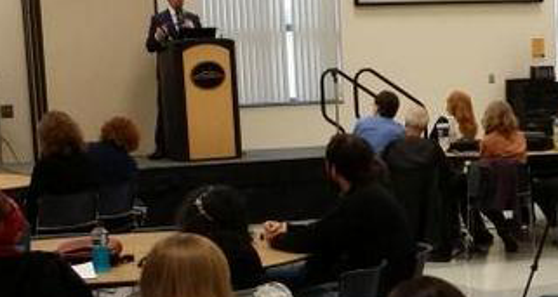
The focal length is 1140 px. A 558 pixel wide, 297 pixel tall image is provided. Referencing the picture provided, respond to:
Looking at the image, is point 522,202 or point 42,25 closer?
point 522,202

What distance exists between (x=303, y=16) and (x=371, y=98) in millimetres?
1195

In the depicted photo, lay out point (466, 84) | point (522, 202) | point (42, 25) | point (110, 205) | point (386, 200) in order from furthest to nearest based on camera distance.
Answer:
point (466, 84) > point (42, 25) > point (522, 202) > point (110, 205) > point (386, 200)

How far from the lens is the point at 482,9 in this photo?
12.9 metres

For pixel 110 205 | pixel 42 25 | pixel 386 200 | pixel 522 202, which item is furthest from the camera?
pixel 42 25

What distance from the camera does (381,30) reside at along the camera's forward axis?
12.5m

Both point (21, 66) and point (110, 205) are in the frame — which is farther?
point (21, 66)

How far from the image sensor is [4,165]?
35.5 feet

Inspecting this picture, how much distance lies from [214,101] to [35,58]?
7.25 feet

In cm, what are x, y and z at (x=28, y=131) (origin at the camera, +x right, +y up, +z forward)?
(-251, 18, 1137)

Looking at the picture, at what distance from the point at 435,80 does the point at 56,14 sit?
433 cm

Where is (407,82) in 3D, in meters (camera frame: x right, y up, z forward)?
(1.42, 0.73, 12.73)

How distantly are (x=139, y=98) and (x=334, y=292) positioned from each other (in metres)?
7.03

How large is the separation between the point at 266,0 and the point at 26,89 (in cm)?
266

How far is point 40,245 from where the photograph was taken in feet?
17.3

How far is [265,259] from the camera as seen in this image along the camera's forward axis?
15.3 feet

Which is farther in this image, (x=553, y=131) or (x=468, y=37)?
(x=468, y=37)

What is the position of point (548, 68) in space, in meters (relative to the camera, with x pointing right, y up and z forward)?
(3.00, 0.89, 12.95)

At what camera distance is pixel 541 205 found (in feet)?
30.1

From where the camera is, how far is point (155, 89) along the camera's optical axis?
11515 mm

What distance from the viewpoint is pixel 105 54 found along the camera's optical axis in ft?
36.8

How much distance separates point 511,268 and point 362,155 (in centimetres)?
374

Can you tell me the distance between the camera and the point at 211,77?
9840mm
